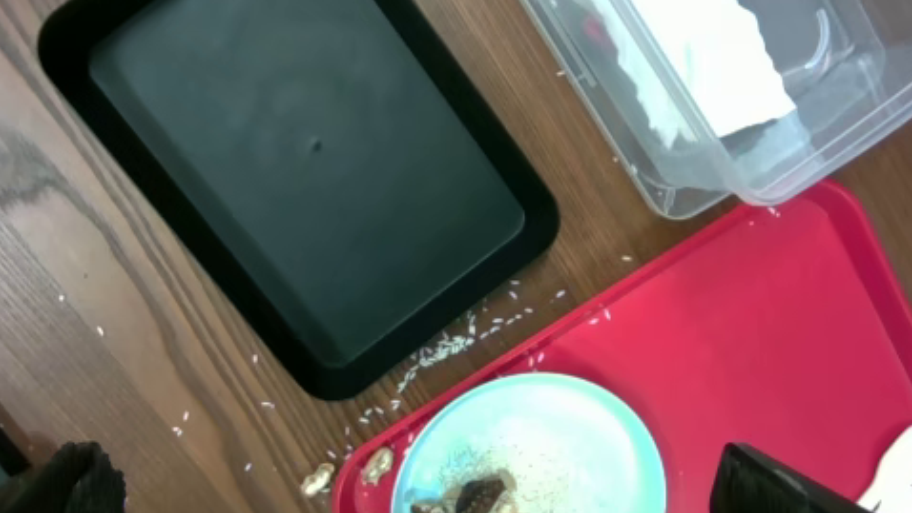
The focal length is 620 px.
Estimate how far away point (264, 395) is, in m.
0.409
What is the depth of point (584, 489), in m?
0.428
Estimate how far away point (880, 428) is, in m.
0.450
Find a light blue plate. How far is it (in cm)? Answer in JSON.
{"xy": [561, 407], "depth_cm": 42.1}
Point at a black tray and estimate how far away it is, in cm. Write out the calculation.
Pixel: (256, 73)
Edges: (174, 228), (430, 29)
Apparent size = sqrt((430 - 174)**2 + (228 - 29)**2) = 324 px
True size ~ 20.6 cm
Depth = focal length * true size / apparent size = 620 * 20.6 / 324 = 39.4 cm
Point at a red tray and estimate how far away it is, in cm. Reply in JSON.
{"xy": [756, 344], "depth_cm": 43.6}
